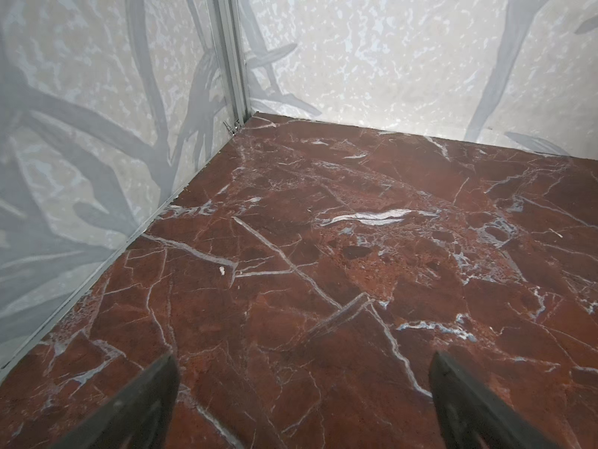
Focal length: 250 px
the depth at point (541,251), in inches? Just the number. 9.2
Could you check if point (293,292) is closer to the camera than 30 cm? Yes.
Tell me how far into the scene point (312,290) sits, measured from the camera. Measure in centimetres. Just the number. 20.9
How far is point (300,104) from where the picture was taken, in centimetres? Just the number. 44.5
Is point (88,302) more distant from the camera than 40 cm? No.
